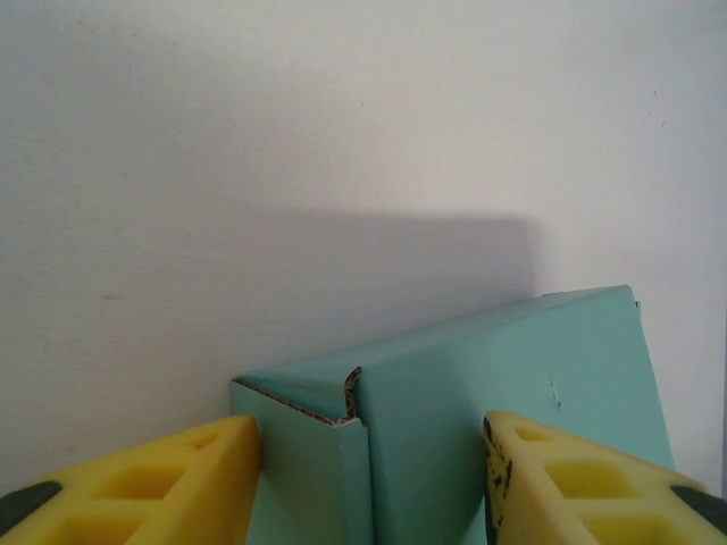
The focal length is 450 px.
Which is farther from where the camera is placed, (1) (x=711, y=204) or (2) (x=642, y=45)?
(1) (x=711, y=204)

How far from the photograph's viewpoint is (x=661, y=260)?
1.124 ft

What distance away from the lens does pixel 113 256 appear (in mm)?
85

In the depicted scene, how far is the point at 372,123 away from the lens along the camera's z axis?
5.17 inches

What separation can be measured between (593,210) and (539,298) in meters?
0.095

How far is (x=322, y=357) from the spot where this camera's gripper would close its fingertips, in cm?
2.6

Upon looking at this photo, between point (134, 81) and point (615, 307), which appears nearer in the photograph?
point (134, 81)

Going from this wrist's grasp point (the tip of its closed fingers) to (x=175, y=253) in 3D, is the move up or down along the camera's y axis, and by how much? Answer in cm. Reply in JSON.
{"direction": "up", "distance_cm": 3.9}

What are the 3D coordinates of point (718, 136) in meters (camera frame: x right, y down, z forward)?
(0.392, -0.148, 0.481)

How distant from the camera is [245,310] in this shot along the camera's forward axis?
0.344 feet

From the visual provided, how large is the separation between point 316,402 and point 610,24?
29.2 centimetres

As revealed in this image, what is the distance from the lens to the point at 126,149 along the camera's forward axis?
87 mm

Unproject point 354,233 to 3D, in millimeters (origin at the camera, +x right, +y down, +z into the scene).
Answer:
(-1, -11, 128)

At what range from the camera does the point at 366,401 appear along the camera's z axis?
0.078 m

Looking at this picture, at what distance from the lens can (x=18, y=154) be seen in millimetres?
75

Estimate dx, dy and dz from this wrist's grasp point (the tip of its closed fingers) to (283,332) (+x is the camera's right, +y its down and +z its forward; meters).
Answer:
(-0.021, -0.020, 0.019)

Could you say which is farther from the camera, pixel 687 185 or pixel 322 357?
pixel 687 185

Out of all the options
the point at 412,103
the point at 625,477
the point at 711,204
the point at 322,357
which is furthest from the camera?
the point at 711,204

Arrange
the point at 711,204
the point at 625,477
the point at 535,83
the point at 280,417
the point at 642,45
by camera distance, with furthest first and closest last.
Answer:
the point at 711,204 → the point at 642,45 → the point at 535,83 → the point at 280,417 → the point at 625,477

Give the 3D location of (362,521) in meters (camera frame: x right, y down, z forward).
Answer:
(0.001, 0.043, 0.076)

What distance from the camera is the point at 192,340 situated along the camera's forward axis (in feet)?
0.316

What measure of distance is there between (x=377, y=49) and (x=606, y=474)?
12.1 cm

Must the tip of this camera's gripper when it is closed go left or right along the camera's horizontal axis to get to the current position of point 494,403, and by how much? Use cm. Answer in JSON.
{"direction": "right", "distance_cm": 2.9}

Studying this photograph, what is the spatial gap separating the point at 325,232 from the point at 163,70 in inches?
2.08

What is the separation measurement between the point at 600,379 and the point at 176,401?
0.402 ft

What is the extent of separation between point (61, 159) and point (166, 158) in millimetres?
19

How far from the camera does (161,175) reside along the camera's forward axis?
3.60 inches
